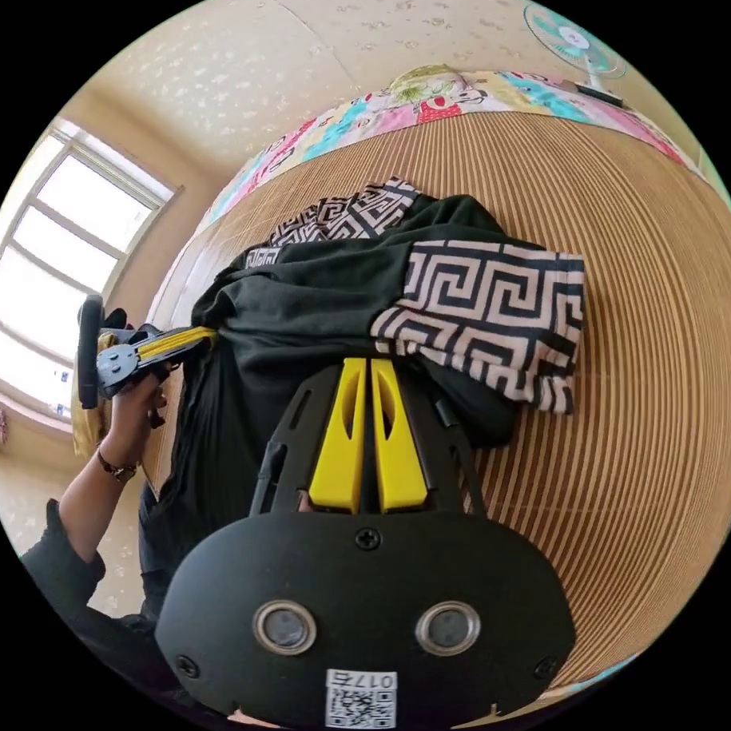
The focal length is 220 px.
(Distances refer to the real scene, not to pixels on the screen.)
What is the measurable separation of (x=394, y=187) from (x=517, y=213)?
164 mm

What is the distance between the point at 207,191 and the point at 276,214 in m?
1.80

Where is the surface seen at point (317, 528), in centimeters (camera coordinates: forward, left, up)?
(4.6, 1.2, -4.0)

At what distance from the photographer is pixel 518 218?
6.52 inches

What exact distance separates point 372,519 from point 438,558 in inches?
0.75

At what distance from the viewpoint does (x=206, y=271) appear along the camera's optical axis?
0.50 metres

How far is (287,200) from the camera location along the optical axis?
0.41 meters

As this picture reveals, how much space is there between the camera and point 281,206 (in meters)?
0.41

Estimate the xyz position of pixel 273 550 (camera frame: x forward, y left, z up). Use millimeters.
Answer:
(41, 22, -45)

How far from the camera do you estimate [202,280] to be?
495 mm

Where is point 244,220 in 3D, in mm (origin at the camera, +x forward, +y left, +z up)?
(498, 340, 402)

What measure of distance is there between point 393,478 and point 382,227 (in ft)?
0.81

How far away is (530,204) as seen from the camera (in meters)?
0.16

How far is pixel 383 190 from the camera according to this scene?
25.4 cm

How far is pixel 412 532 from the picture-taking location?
0.04 metres

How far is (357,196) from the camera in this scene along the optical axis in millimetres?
271
